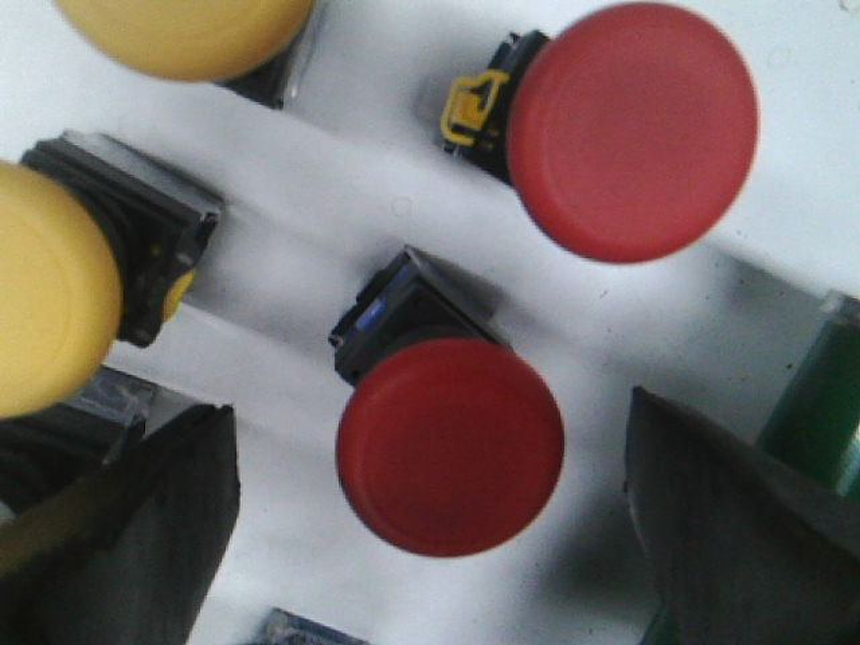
If a scanner read the photo column by column starting from the right, which would it reach first: the red button at <452, 436> or the yellow button at <61, 289>?
A. the yellow button
B. the red button

B.

Panning a tight window horizontally from the red button at <452, 436> toward the yellow button at <61, 289>: is that a pan to the left or right?
A. right
B. left

B.

